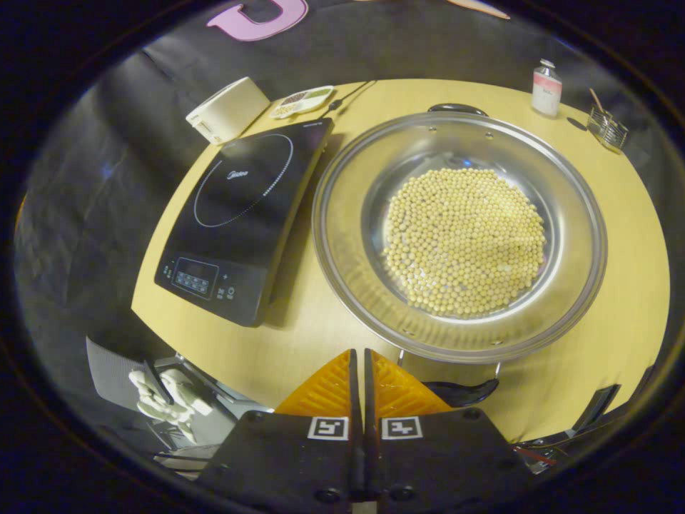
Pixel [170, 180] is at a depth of 0.646 meters.
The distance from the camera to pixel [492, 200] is 0.206 meters.
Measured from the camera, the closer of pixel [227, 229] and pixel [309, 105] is pixel [227, 229].
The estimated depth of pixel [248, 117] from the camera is 0.473 meters.
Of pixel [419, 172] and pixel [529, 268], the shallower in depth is pixel [529, 268].
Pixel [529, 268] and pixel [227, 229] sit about 0.340 meters from each other.
